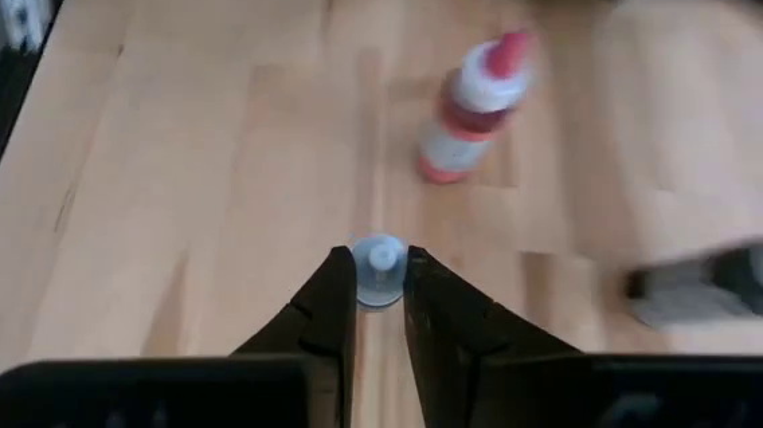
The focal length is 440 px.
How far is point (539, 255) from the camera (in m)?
0.26
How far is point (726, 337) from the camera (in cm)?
24.3
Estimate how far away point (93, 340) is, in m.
0.23
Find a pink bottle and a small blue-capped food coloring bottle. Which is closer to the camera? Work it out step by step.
Pink bottle: at (472, 106), depth: about 19.2 cm
Small blue-capped food coloring bottle: at (379, 271), depth: about 10.1 cm
Compare the depths: 10.1 < 19.2
Closer to the camera: small blue-capped food coloring bottle
